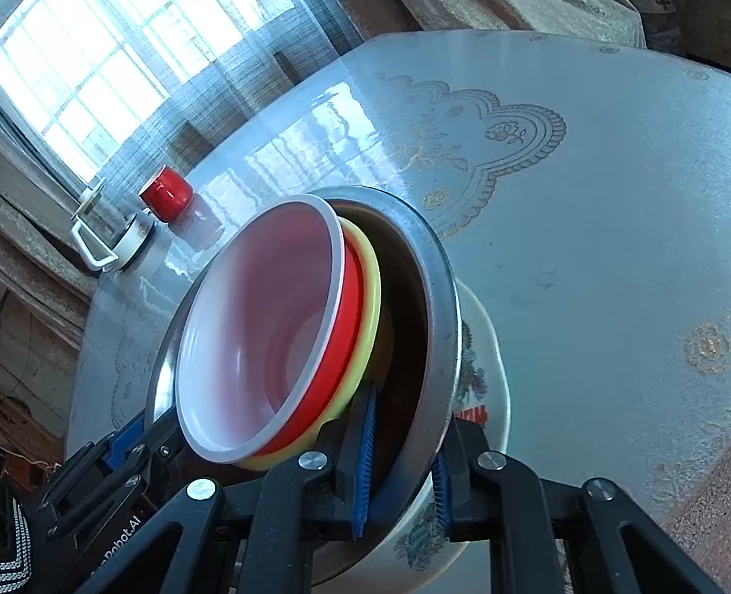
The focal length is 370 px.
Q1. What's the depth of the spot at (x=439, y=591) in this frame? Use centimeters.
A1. about 12.4 cm

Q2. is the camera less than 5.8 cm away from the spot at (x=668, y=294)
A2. no

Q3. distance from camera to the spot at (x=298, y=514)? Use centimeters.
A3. about 6.2 cm

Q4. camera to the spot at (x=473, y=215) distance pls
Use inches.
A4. about 9.6 in

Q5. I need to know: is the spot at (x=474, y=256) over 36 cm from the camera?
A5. no

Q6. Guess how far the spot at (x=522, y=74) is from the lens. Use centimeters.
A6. about 33.1 cm

